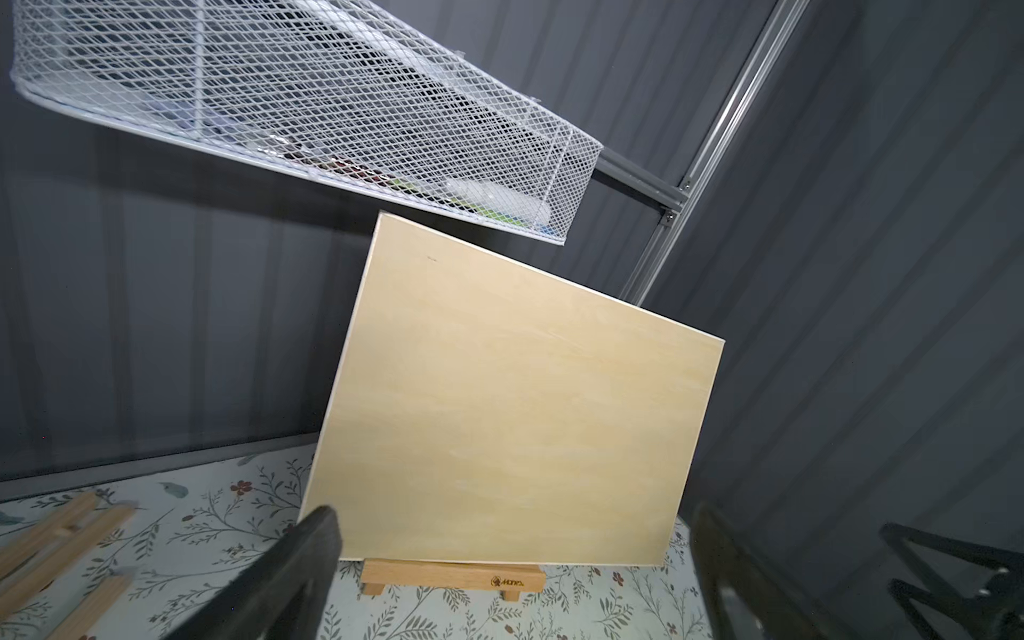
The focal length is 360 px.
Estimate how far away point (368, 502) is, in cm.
33.4
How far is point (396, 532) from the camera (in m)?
0.347
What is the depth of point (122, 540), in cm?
32.5
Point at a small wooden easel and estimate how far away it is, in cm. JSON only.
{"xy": [510, 578], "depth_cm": 38.0}
